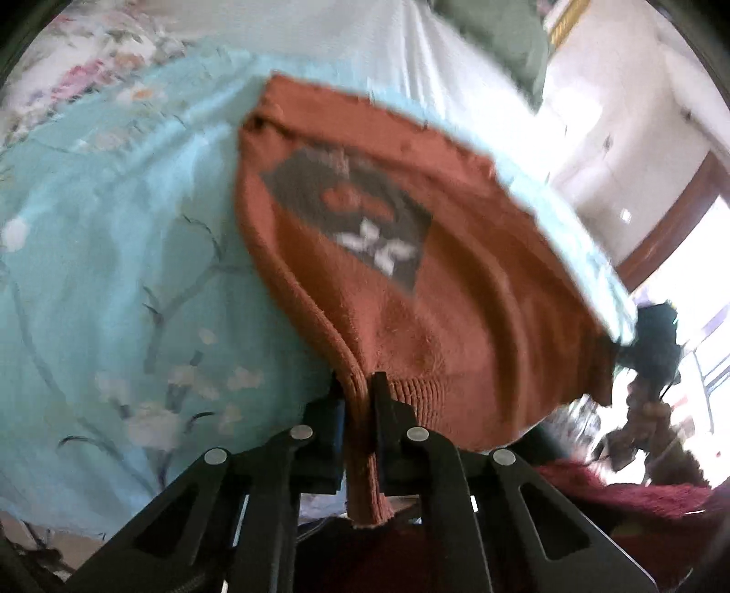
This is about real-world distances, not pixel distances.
Measure the straight-line distance from the spot at 307,192 to the spot at 155,460. No need to be exact.

approx. 8 inches

Which lies at the greater depth: the spot at 307,192 or the spot at 214,345?

the spot at 307,192

Less than 3 inches between the lens and the spot at 447,414?

no

At what distance from the camera does the spot at 130,195 appear? No need to be exact.

approx. 6 inches

Of the spot at 435,125 and the spot at 155,460, which has the smaller depth?

the spot at 155,460

Estimate the true distance between the spot at 171,153 and the spot at 214,345. No need to be exact.

approx. 8 inches

How far is the spot at 171,153 from me, looking through this camera? No need to be exact.

approx. 7 inches

